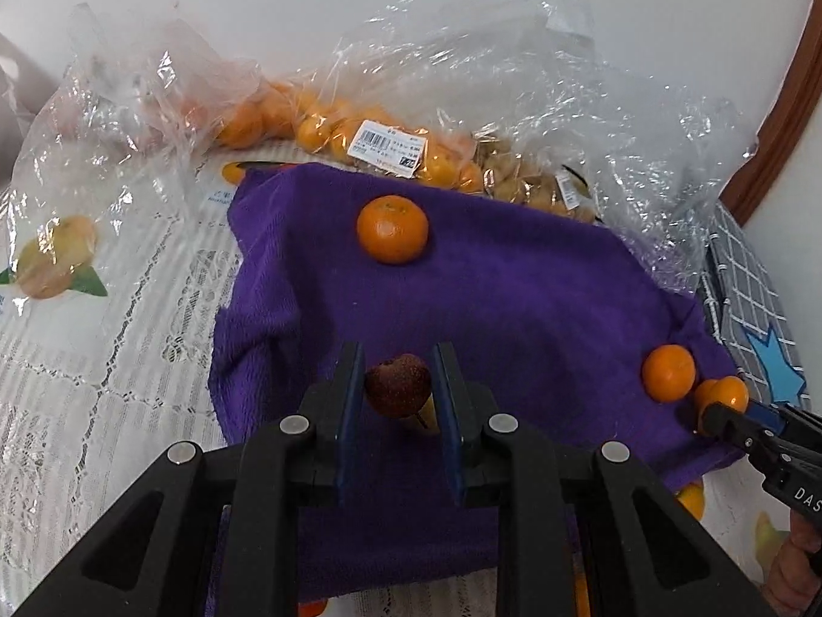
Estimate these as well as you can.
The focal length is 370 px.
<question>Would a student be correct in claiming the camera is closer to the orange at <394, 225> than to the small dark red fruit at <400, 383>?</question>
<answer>no</answer>
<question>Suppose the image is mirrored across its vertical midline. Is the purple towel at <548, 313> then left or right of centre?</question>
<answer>left</answer>
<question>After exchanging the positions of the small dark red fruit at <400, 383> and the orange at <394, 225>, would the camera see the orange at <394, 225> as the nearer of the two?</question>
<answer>yes</answer>
